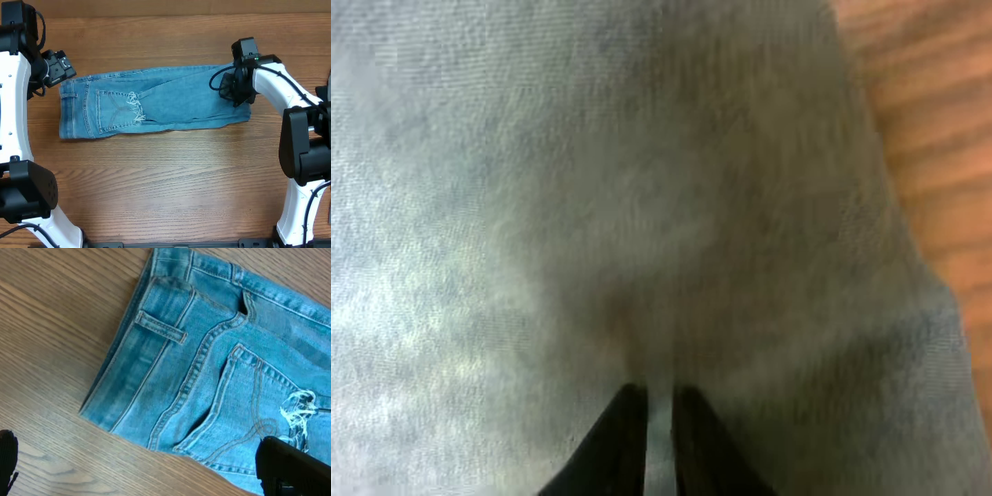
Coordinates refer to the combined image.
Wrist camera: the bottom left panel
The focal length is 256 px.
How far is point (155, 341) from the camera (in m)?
0.282
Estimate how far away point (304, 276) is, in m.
0.276
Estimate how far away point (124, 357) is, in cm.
28.8
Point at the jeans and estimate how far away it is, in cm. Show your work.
Pixel: (216, 355)
Endpoints: (223, 476), (303, 296)
Apparent size = sqrt((303 - 223)^2 + (476 - 296)^2) = 197 px
Actual size: about 23.3 cm
Depth = focal length * actual size / apparent size = 256 * 23.3 / 197 = 30.3 cm
